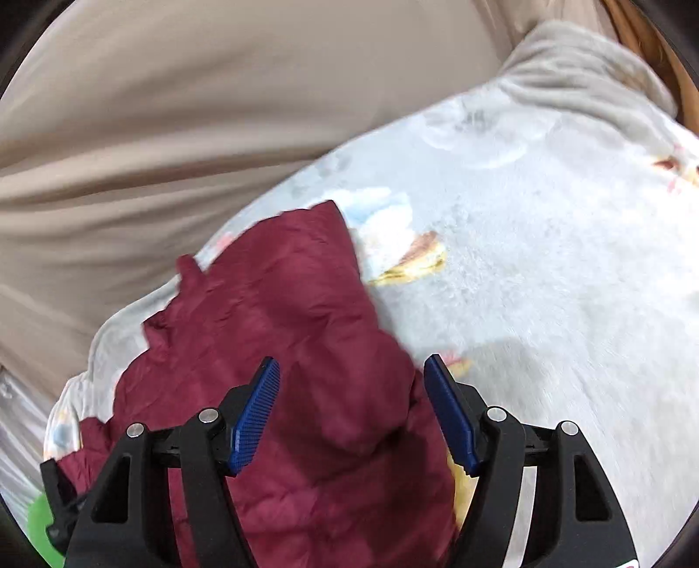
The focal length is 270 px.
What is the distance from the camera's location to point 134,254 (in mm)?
317

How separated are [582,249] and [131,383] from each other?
542mm

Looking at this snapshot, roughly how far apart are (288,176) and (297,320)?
0.759 feet

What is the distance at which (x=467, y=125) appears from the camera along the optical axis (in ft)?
0.87

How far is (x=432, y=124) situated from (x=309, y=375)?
0.33 meters

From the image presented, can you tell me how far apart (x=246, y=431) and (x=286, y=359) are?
0.364 feet

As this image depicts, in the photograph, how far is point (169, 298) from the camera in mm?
388

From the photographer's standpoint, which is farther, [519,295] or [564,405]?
[519,295]

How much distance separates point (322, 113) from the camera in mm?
280

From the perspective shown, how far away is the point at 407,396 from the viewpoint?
145 millimetres

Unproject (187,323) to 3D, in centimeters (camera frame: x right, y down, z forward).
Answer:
(-19.2, 3.5, 27.6)

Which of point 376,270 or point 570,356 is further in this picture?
point 376,270

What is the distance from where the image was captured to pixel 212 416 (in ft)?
0.23

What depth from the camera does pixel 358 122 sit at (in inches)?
11.97

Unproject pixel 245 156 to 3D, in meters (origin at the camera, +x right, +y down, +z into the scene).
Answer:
(-0.130, -0.171, 0.288)

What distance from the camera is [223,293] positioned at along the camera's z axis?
25.8 cm

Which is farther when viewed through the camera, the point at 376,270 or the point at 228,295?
the point at 228,295

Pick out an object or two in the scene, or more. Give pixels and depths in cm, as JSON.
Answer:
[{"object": "pale printed fleece blanket", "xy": [546, 262], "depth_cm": 14.8}]
